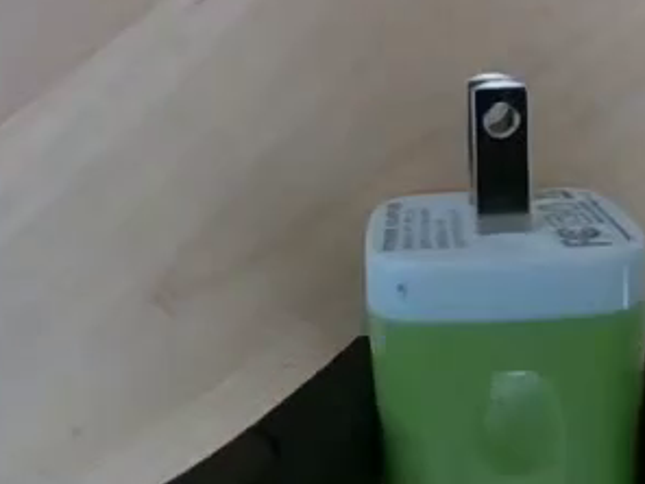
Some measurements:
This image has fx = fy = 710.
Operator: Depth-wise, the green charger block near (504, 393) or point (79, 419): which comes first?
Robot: The green charger block near (504, 393)
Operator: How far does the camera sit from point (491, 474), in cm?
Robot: 8 cm
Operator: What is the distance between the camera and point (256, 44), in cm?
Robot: 10 cm
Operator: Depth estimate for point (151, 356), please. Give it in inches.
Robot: 4 in
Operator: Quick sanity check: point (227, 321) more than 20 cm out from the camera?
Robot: No
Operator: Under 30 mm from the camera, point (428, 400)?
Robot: No
